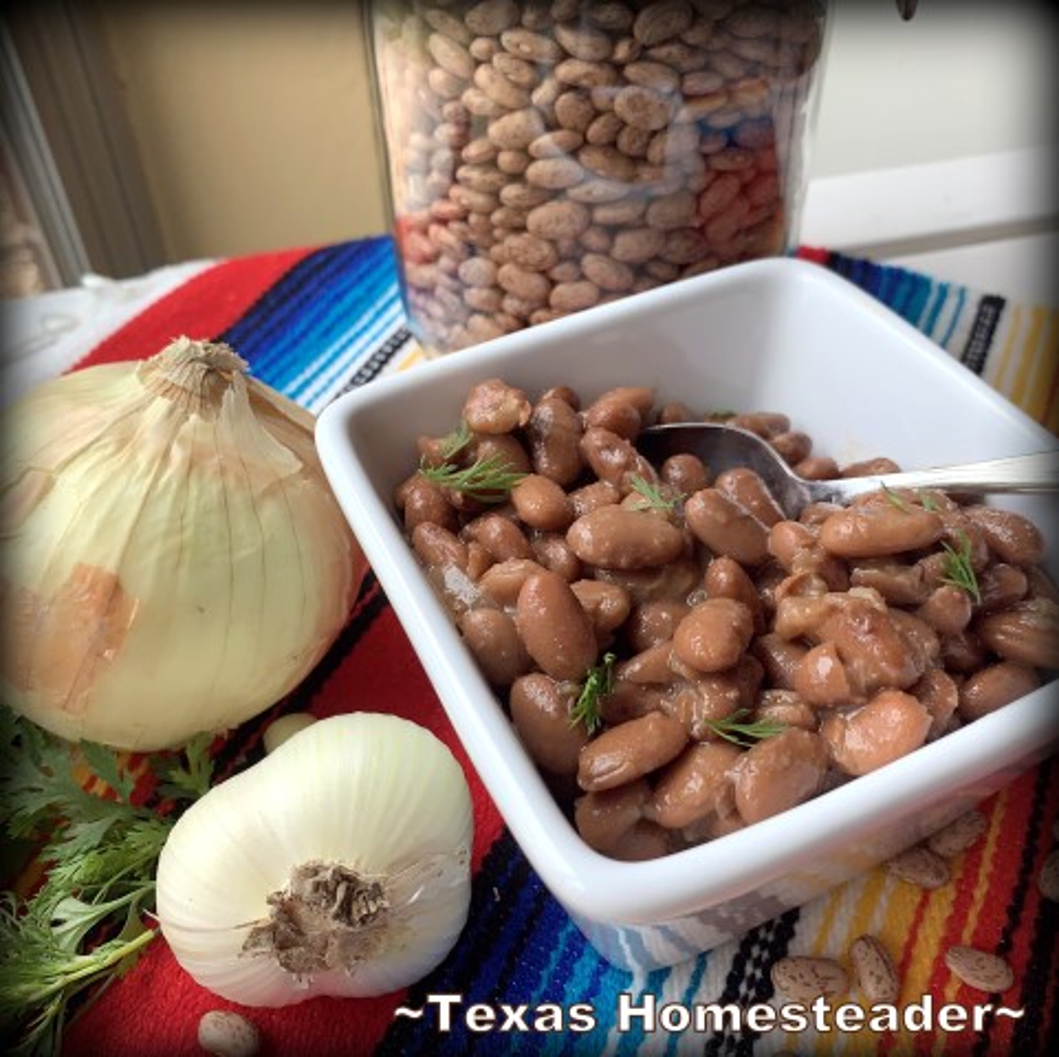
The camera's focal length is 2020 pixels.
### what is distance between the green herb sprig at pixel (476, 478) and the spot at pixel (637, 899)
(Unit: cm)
Somewhere around 10.5cm.

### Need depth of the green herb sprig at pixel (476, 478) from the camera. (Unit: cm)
Approximately 39.7cm.

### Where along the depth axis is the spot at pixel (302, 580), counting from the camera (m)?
Estimated at 0.397m.

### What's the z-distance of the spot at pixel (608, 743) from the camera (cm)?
34.9cm or so.

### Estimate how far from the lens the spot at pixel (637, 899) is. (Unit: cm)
The camera is 32.4cm from the spot at pixel (637, 899).

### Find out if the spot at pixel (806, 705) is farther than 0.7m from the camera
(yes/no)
No

